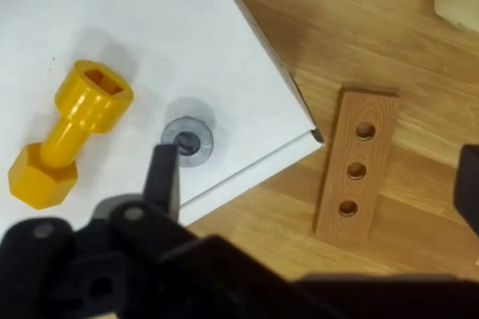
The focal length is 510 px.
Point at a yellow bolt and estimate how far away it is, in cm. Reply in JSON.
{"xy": [67, 138], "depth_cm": 22.4}
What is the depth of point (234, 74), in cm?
23.7
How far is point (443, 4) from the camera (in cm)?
32.0
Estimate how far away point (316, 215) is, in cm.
38.3
